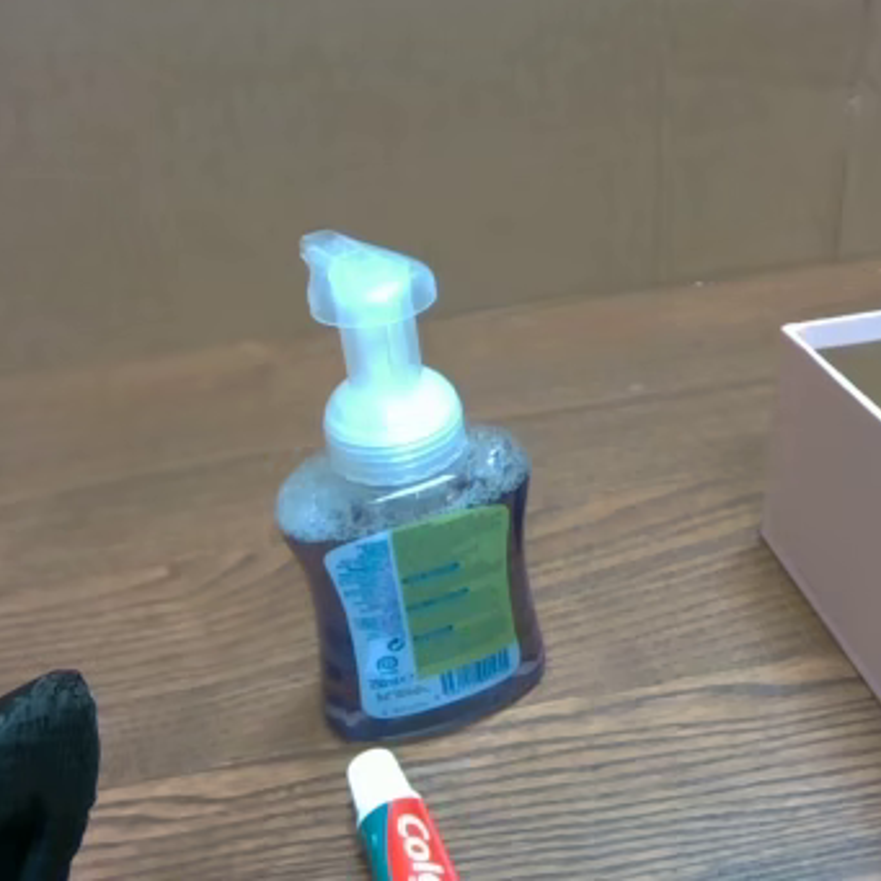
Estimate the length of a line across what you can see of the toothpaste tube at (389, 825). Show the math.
Actual span ≈ 1.9 cm
Edges: (362, 837), (424, 810)
Span in pixels = √((424 − 362)² + (837 − 810)²) = 68 px
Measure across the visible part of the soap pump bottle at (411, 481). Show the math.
Actual span ≈ 7.8 cm
Edges: (280, 492), (527, 472)
Span in pixels = √((527 − 280)² + (492 − 472)²) = 248 px
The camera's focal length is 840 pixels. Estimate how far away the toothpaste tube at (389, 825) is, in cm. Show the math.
Distance = focal length × actual span ÷ span in pixels = 840 × 1.9 ÷ 68 = 23.5 cm
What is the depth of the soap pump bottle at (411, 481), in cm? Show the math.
Distance = focal length × actual span ÷ span in pixels = 840 × 7.8 ÷ 248 = 26.4 cm
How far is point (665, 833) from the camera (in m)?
0.260
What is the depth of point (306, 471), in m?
0.267
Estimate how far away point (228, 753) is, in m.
0.298
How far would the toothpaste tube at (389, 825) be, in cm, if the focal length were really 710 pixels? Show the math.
Distance = focal length × actual span ÷ span in pixels = 710 × 1.9 ÷ 68 = 19.8 cm
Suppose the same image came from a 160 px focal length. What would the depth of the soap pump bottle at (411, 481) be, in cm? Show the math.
Distance = focal length × actual span ÷ span in pixels = 160 × 7.8 ÷ 248 = 5.0 cm
